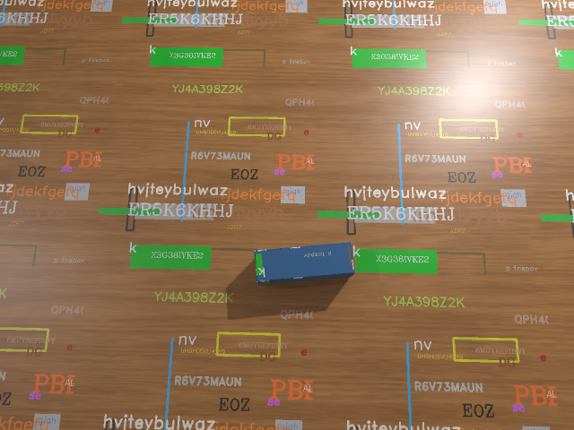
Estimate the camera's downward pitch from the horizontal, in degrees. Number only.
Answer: 77
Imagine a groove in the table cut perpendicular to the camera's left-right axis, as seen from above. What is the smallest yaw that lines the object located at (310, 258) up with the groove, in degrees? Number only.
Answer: 90
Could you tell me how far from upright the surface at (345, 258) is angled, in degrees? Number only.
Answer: 90
